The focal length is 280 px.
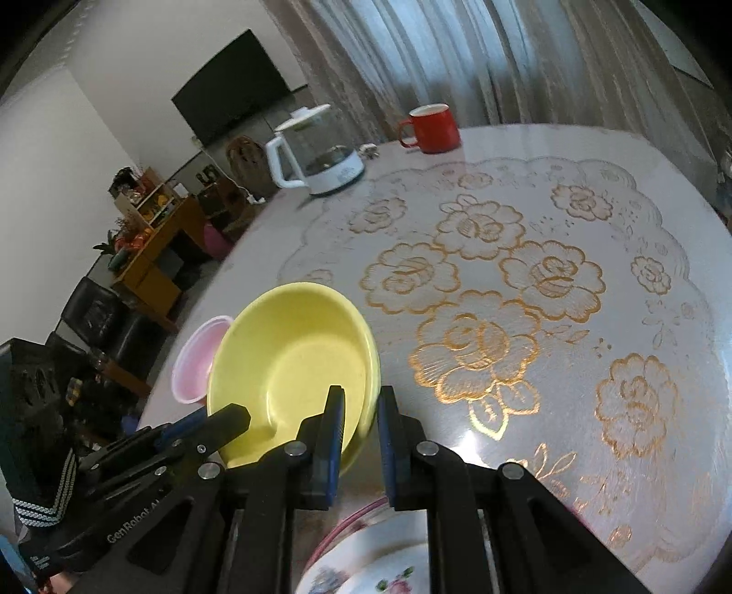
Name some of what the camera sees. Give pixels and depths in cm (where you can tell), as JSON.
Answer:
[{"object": "floral plate", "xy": [377, 566]}, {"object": "round table", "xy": [572, 411], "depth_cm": 15.7}]

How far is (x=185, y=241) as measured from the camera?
2.471m

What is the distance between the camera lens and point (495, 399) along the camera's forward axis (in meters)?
0.191

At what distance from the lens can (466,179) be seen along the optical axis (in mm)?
375

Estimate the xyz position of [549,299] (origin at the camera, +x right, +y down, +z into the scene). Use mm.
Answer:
(174, -18, 216)

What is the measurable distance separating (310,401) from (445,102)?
1.693 metres

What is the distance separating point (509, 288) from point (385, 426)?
213 millimetres

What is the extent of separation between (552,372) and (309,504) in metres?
0.203

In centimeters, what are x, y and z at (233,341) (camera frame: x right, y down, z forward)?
(-8.4, 1.5, 17.3)

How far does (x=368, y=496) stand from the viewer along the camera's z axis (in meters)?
0.184

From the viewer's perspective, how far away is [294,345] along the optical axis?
0.613 feet

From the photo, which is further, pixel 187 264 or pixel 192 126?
pixel 187 264

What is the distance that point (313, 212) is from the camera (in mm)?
496

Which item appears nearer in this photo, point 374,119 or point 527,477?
point 527,477

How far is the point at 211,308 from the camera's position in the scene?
448 mm

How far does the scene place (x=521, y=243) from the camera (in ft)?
0.873

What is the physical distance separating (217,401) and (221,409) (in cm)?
1.8

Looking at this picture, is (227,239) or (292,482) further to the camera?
(227,239)
